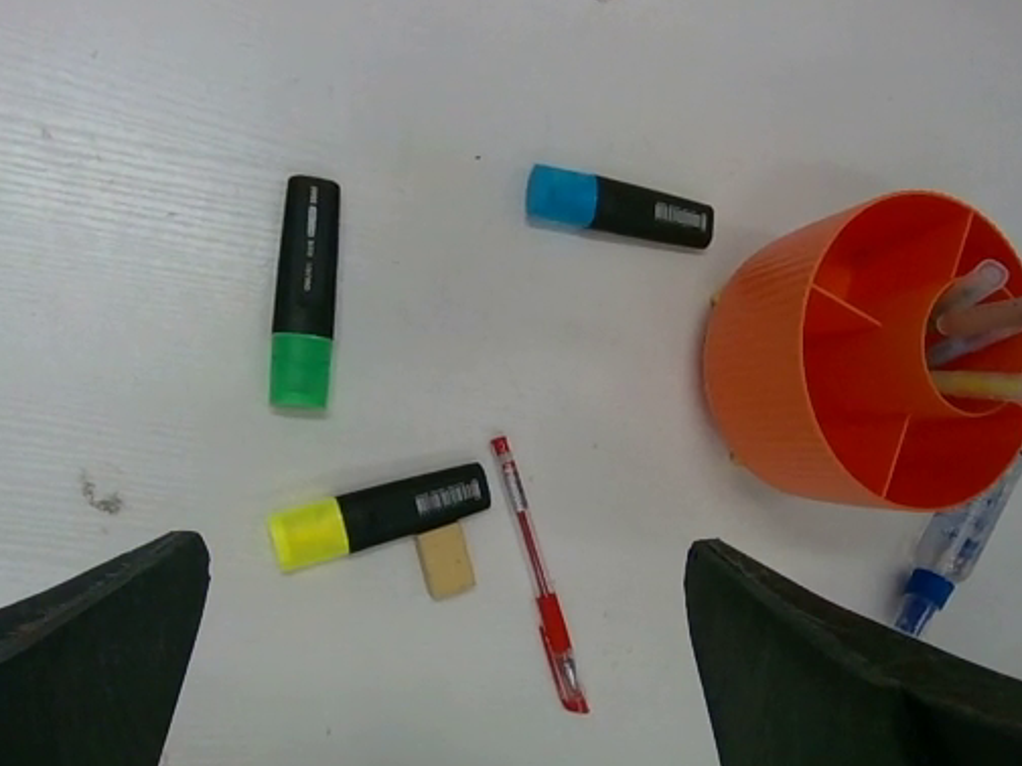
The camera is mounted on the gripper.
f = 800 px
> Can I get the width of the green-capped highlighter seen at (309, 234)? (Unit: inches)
1.0
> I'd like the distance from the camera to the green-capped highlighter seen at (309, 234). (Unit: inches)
13.9
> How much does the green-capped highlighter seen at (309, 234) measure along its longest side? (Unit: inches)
4.1
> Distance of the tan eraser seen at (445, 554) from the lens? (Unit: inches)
14.8
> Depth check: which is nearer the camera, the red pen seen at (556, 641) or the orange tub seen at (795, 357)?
orange tub
